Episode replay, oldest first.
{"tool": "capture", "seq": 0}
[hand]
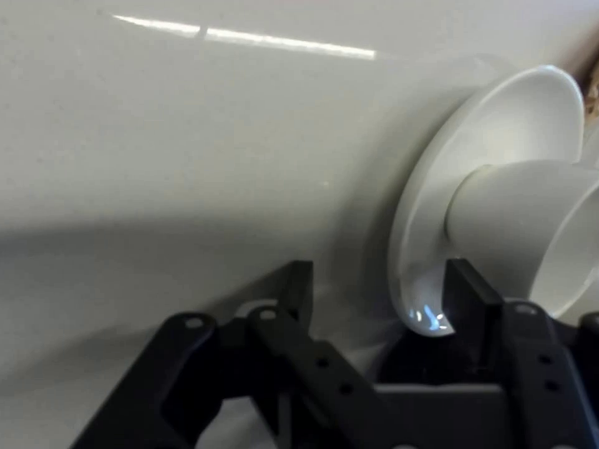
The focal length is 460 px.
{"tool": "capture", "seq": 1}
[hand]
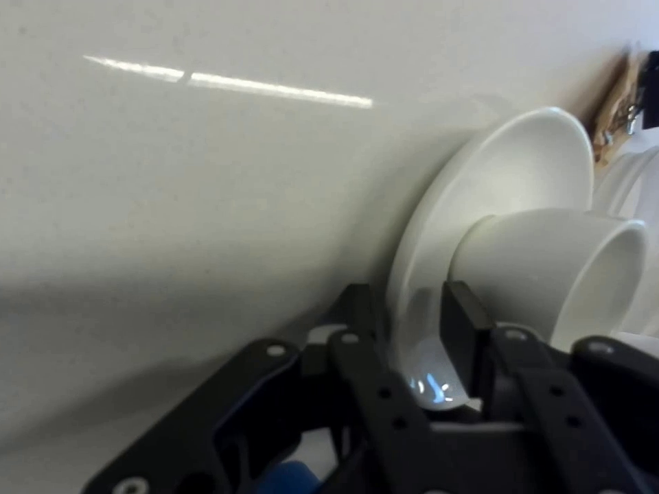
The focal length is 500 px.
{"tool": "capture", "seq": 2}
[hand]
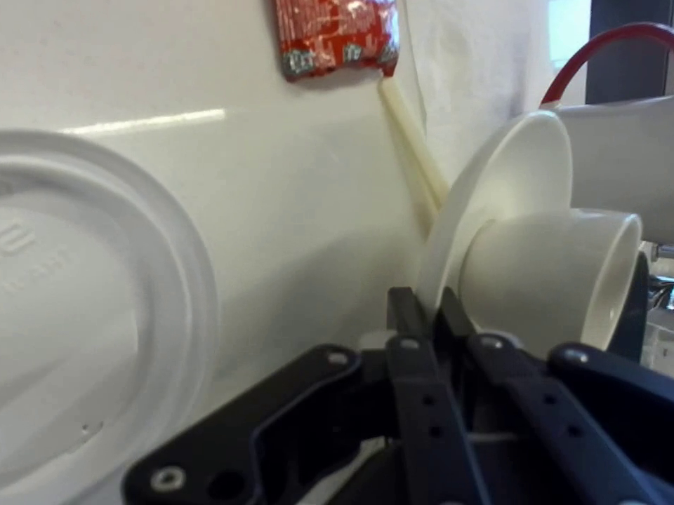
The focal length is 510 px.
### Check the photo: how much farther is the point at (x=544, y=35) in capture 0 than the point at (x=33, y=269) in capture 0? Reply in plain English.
Along the optical axis, the point at (x=544, y=35) in capture 0 is offset behind the point at (x=33, y=269) in capture 0 by 8.3 centimeters.

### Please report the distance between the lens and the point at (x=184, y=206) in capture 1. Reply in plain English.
The point at (x=184, y=206) in capture 1 sits 11.9 centimeters from the camera.

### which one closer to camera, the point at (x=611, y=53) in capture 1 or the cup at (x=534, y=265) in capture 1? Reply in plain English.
Between the cup at (x=534, y=265) in capture 1 and the point at (x=611, y=53) in capture 1, the nearer to the camera turns out to be the cup at (x=534, y=265) in capture 1.

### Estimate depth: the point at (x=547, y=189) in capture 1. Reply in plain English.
The point at (x=547, y=189) in capture 1 lies at roughly 20.2 centimeters from the camera.

